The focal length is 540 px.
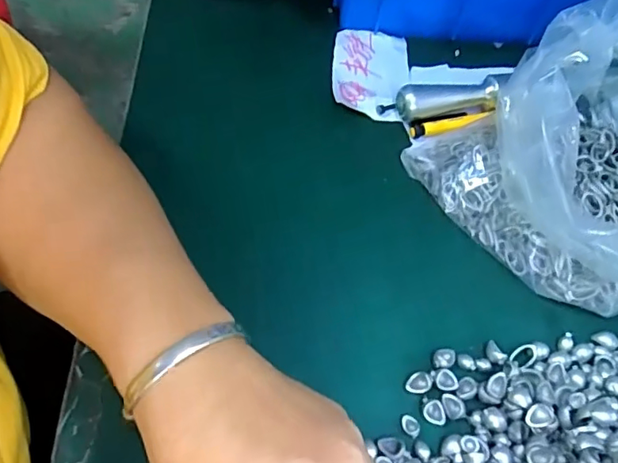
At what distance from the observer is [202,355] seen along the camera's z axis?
199 millimetres

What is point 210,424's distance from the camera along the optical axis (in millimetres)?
186

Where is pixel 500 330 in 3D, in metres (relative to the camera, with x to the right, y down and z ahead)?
(0.101, 0.053, 0.286)

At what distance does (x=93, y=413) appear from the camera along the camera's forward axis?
9.97 inches

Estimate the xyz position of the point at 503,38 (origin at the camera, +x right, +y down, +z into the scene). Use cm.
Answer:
(13.7, -13.5, 37.9)

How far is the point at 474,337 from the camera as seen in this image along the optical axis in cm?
28.4

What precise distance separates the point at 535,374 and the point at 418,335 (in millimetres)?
61

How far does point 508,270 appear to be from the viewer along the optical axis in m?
0.303

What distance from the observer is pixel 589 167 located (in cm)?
30.4

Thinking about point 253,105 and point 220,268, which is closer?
point 220,268

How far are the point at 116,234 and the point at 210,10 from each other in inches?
8.86

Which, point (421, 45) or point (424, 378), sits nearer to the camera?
point (424, 378)

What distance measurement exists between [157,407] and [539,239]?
0.217 metres

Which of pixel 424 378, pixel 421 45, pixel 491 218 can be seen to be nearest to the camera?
pixel 424 378

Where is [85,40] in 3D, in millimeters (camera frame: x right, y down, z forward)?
(-542, -465, 1313)

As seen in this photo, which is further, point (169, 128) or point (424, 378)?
point (169, 128)

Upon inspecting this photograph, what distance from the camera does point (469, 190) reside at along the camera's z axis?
0.311 metres

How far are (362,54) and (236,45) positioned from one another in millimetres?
86

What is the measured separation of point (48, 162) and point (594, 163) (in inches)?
11.18

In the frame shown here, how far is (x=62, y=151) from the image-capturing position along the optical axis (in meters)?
0.242

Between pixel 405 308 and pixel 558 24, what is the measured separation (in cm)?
17.1

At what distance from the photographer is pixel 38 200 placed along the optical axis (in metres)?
0.227

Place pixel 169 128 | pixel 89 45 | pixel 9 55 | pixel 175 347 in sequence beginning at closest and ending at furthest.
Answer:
1. pixel 175 347
2. pixel 9 55
3. pixel 169 128
4. pixel 89 45
